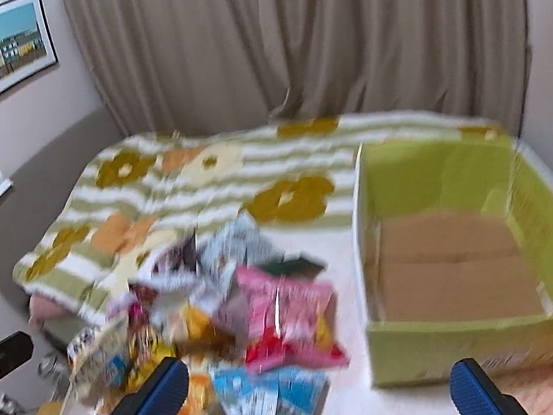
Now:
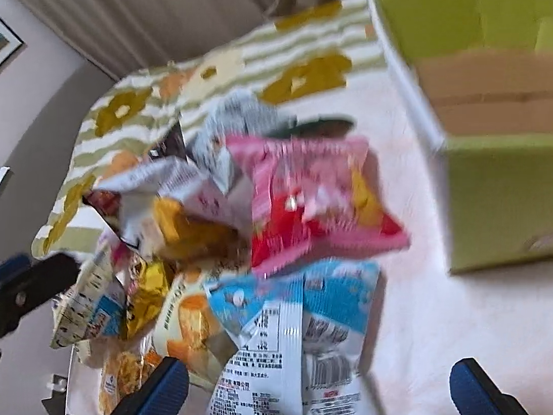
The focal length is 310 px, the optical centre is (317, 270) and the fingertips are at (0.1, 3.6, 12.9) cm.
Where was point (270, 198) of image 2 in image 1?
[264, 325]
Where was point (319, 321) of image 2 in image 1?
[286, 404]
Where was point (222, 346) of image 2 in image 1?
[216, 411]
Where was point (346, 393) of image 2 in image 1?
out of view
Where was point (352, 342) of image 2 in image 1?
out of view
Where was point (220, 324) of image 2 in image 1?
[218, 396]
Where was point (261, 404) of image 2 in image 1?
out of view
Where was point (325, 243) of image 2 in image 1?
[293, 357]
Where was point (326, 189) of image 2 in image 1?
[300, 323]
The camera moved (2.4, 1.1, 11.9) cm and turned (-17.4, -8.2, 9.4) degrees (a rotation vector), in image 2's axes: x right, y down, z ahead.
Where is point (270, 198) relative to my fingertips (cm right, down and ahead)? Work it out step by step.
In image 1: (264, 325)
Lens distortion: small
With the camera's turn undone = (264, 325) rotated by (17.4, 8.2, -9.4) degrees = (311, 234)
Parallax in x = 311 - 270 = 41 px
Pixels from centre = 311 - 317 = -6 px
Depth = (focal length · move right - pixels from centre · move ahead) / parallax = (310 · 2.4 - (-6) · 11.9) / 41 = (744 - (-71.4)) / 41 = 815.4 / 41 = 19.9 cm
Right of the camera = (x - centre x) · depth / focal length = (270 - 317) · 19.9 / 310 = -3.0 cm
Down from the camera = (y - centre y) · depth / focal length = (198 - 270) · 19.9 / 310 = -4.6 cm
From the fingertips = (right, down, depth) - fingertips = (-3.0, -4.6, 19.9) - (0.1, 3.6, 12.9) = (-3.1, -8.2, 7.0) cm
Would closing now pinch that exact spot? no
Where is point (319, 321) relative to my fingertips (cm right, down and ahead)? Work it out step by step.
In image 1: (286, 404)
Lens distortion: too large to triangulate
Estimated depth ≈ 18.4 cm
Right of the camera = (x - centre x) · depth / focal length = (319 - 317) · 18.4 / 310 = 0.1 cm
Down from the camera = (y - centre y) · depth / focal length = (321 - 270) · 18.4 / 310 = 3.0 cm
From the fingertips = (right, down, depth) - fingertips = (0.1, 3.0, 18.4) - (0.1, 3.6, 12.9) = (0.0, -0.6, 5.5) cm
Would closing now pinch that exact spot? no
